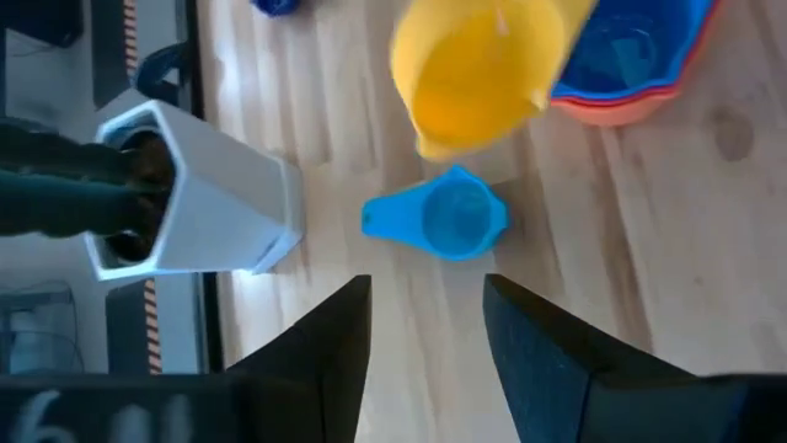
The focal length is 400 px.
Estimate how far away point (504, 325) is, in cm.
8.9
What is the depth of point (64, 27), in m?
2.693
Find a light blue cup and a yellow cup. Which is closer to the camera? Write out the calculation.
Light blue cup: at (444, 217), depth ≈ 30.5 cm
Yellow cup: at (482, 49), depth ≈ 16.2 cm
Depths: 16.2 < 30.5
Answer: yellow cup
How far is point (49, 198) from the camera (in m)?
0.239
